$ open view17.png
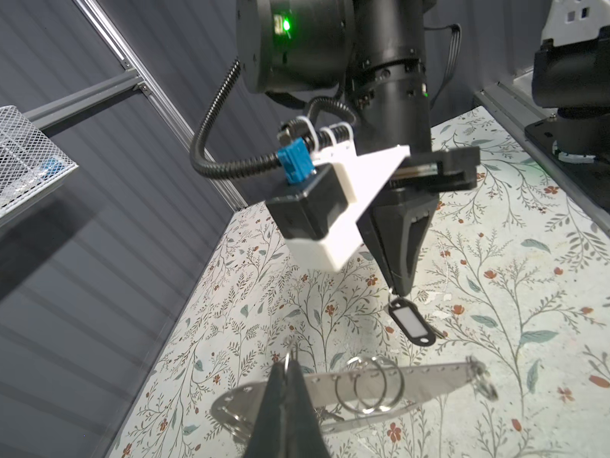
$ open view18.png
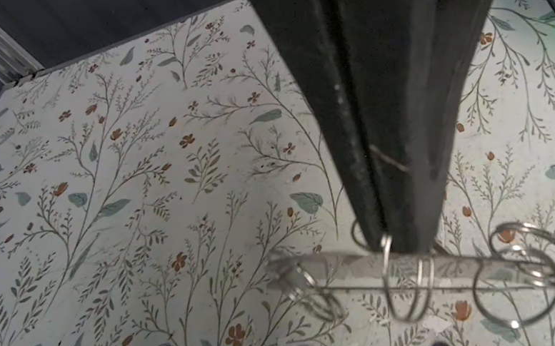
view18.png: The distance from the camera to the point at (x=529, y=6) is 15.9 inches.
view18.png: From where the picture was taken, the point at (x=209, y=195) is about 18.5 inches away.
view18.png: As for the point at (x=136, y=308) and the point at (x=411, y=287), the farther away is the point at (x=136, y=308).
